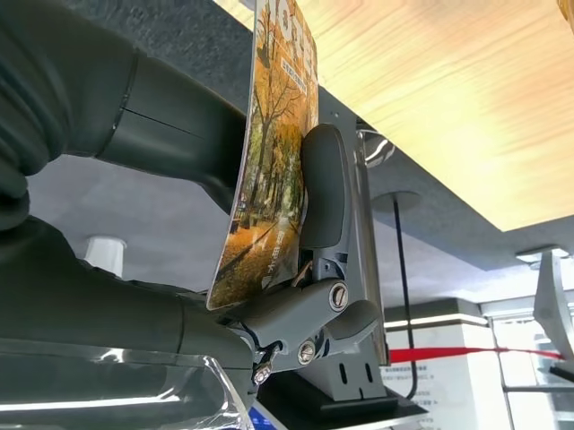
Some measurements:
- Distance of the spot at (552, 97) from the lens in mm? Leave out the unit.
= 273
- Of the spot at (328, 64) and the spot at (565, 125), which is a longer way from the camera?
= spot at (565, 125)
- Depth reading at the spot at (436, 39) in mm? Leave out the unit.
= 227
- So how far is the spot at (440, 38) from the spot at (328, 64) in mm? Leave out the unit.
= 68
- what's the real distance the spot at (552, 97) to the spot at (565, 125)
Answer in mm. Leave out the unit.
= 47
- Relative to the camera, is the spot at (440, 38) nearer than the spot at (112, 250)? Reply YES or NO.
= YES
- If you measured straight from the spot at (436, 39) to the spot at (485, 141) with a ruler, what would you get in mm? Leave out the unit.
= 132
